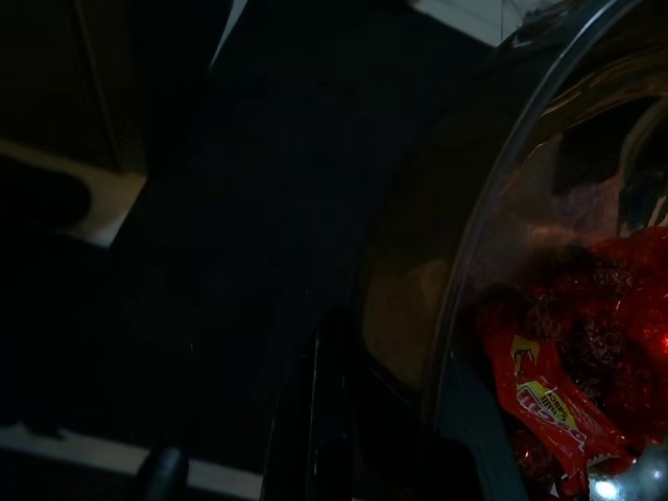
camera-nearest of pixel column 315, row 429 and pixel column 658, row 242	Pixel column 315, row 429.
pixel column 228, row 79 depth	92 cm.
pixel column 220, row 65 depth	92 cm.
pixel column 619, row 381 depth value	14 cm.
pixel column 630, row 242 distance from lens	16 cm.
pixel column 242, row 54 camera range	95 cm.
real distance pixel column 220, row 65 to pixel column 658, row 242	94 cm.
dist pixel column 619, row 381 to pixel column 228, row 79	93 cm.
